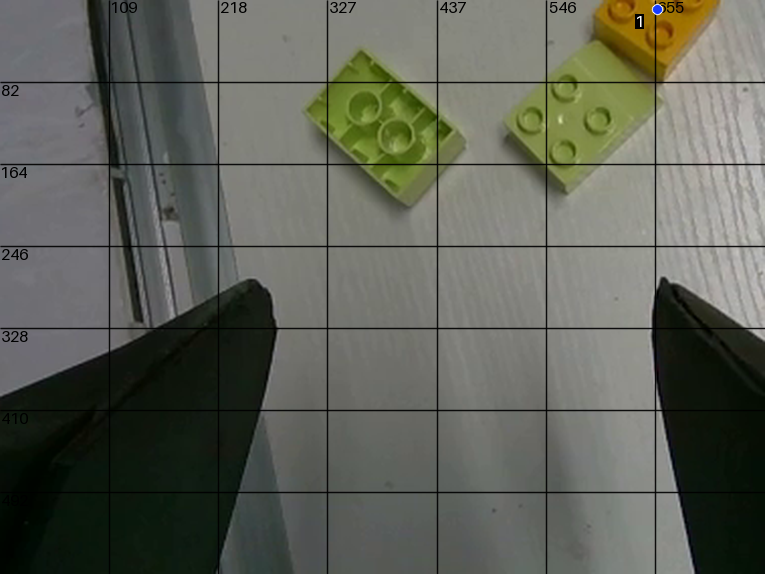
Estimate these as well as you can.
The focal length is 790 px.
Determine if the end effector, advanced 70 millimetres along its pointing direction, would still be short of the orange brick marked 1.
Yes.
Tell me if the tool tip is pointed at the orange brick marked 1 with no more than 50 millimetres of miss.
No.
